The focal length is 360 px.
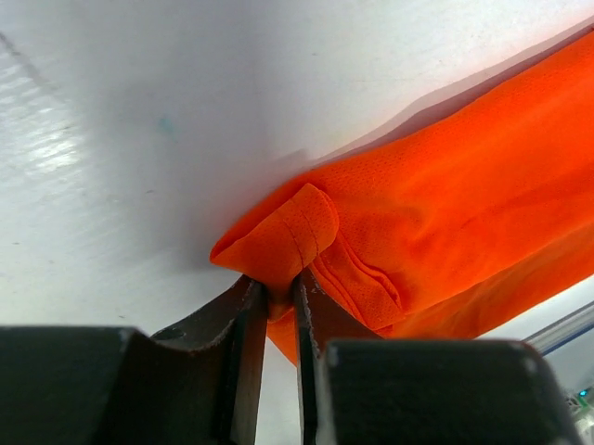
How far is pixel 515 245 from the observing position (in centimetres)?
18.2

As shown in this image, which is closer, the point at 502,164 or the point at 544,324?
the point at 502,164

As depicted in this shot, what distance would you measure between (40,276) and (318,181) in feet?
0.320

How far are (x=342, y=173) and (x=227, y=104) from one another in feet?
0.154

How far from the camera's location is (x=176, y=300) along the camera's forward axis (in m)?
0.147

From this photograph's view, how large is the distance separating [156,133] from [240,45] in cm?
3.3

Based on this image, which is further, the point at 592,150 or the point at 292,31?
the point at 592,150

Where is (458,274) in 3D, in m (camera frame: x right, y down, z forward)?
(0.081, 0.025, 0.178)

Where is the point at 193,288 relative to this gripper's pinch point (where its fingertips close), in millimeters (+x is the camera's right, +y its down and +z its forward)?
(-35, 8, -3)

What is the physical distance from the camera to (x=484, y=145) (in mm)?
141

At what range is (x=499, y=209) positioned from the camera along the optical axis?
0.173 metres

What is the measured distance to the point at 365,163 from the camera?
12.9 cm

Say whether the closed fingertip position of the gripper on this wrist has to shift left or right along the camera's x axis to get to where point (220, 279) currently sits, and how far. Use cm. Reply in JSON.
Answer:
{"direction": "left", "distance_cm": 2.5}

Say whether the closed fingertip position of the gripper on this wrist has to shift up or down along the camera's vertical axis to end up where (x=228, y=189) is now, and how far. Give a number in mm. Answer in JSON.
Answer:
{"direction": "up", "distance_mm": 30}

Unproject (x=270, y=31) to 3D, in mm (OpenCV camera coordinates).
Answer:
(-7, -51, 96)

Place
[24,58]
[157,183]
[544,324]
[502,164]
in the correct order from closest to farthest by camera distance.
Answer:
[24,58], [157,183], [502,164], [544,324]

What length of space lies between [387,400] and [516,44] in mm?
144

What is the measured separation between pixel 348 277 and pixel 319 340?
8.7 centimetres

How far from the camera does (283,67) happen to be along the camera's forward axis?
0.103 m

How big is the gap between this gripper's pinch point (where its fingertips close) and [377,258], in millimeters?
42

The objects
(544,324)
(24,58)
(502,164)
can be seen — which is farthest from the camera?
(544,324)

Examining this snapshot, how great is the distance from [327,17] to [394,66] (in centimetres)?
3.0

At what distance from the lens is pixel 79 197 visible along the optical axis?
4.13 inches

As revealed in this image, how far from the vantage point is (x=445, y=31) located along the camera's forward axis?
0.375ft

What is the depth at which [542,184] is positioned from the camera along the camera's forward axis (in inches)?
6.77

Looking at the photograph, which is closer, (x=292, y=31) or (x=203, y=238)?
(x=292, y=31)

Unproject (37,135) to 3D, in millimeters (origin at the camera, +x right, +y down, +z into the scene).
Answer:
(-65, -23, 91)
